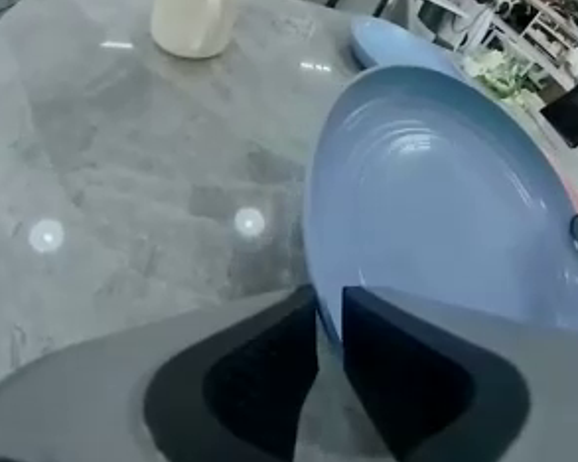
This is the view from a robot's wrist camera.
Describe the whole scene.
A gripper with dark fingertips is at the edge of a tilted blue plate above a shiny grey marbled surface. A cream-coloured container stands near the top of the view, and another blue dish is partly visible behind the plate. The upper right corner holds a cluttered background with shelves and some greenery.
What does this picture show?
It shows a dark-tipped gripper at the rim of a blue plate over a glossy grey tabletop.
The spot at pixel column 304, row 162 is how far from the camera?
Approximately 25.1 cm.
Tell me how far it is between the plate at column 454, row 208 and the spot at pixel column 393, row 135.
roughly 6.5 cm
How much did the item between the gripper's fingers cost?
The photo doesn't show what it cost, so I can't tell.
